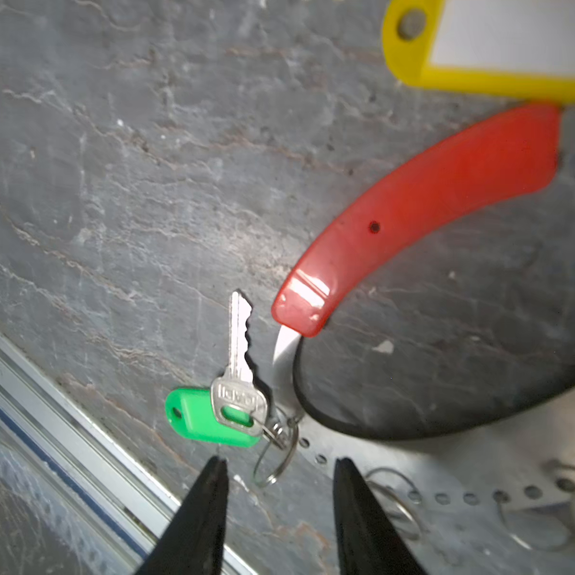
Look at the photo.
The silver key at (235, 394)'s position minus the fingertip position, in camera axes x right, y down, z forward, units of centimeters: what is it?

(-1.6, -1.2, 3.0)

